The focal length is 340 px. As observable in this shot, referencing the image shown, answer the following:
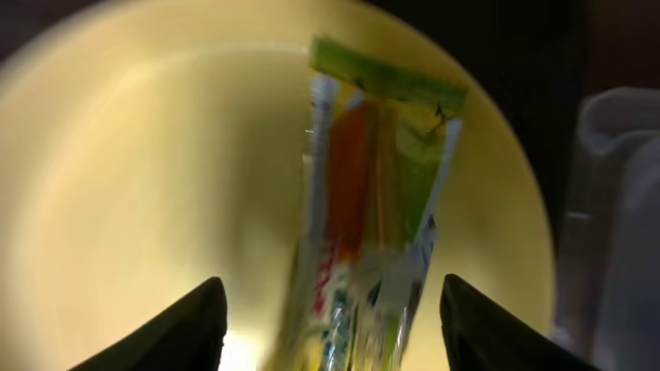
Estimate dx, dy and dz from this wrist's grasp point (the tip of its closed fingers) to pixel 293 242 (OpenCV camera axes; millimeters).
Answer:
(-12, -14, 23)

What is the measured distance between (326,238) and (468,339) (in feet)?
0.168

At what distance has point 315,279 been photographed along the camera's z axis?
11.0cm

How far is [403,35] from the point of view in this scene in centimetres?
10.3

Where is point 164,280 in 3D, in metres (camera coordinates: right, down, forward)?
(-0.056, 0.034, 0.116)

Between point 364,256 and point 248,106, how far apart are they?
6.3 centimetres

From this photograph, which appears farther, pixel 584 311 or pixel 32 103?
pixel 584 311

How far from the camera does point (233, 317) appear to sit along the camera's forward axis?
118mm

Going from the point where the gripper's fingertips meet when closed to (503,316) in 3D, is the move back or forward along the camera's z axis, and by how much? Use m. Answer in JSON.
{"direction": "back", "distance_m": 0.028}

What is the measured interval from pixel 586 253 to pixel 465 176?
0.060 m

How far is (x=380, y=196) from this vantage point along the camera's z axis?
0.348 feet

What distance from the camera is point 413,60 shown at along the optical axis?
0.105 m

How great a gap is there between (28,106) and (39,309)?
0.067 metres

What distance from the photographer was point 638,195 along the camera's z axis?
119mm

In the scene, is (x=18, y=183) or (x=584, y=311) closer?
(x=18, y=183)

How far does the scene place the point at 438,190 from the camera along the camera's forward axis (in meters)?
0.107

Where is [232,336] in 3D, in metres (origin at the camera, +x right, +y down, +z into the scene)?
(-0.034, 0.054, 0.119)

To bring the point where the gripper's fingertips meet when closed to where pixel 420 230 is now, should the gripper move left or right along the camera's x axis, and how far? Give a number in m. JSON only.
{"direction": "right", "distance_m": 0.029}

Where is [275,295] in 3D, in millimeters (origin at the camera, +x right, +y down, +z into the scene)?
(-18, 39, 119)

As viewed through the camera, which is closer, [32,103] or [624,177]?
[32,103]

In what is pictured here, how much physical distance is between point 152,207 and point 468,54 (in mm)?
123

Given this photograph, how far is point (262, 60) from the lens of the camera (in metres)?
0.108

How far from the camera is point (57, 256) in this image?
0.365 ft

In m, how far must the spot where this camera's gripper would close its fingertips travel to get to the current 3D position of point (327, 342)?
0.024

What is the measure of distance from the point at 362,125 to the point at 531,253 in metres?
0.068
